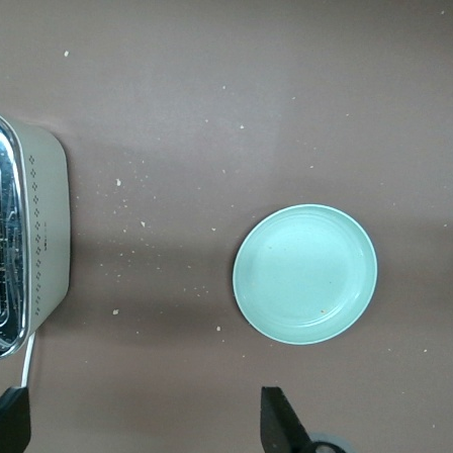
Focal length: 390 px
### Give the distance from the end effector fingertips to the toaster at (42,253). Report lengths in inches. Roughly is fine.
11

